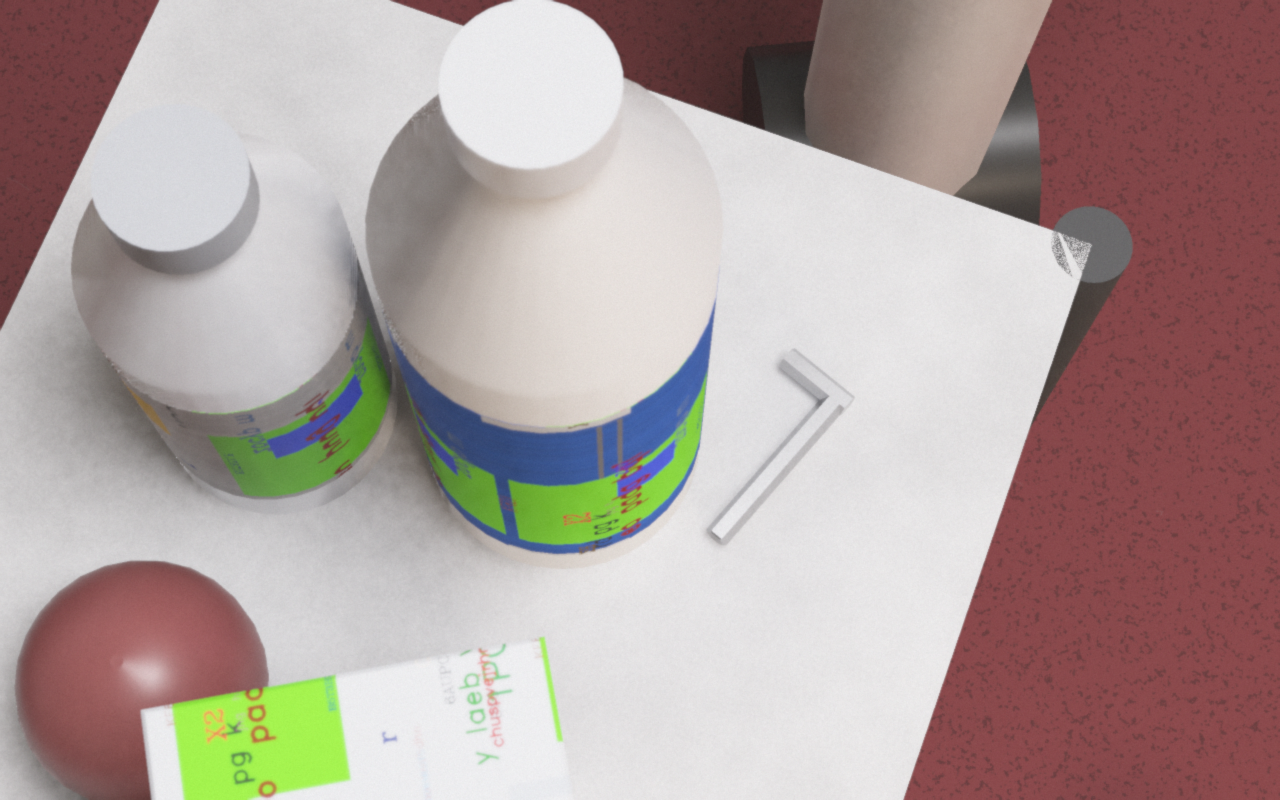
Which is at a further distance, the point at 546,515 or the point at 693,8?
the point at 693,8

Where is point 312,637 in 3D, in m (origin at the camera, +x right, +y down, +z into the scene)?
(-0.079, 0.058, 0.561)

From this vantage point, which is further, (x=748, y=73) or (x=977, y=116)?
(x=748, y=73)

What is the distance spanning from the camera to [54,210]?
1.108 meters

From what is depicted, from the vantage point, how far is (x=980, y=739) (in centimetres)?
103.7

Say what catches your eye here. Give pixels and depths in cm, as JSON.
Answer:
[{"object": "bottle", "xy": [549, 288], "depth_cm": 40.8}, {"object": "ball", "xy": [127, 668], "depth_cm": 50.2}]

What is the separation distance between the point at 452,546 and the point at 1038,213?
1.487 feet

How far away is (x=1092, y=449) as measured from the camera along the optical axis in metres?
1.076

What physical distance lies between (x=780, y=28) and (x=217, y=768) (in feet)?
2.640

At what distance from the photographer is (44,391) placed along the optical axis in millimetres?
579

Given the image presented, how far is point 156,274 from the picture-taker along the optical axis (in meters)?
0.451

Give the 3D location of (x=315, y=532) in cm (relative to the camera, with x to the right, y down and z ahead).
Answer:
(-8.0, 3.3, 56.9)

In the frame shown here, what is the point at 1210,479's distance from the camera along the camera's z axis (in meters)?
1.072

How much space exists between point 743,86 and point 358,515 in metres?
0.485

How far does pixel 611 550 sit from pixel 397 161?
156 mm

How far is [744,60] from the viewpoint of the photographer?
99.5 centimetres

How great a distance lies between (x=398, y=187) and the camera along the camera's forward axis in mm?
423

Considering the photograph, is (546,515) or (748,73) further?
(748,73)
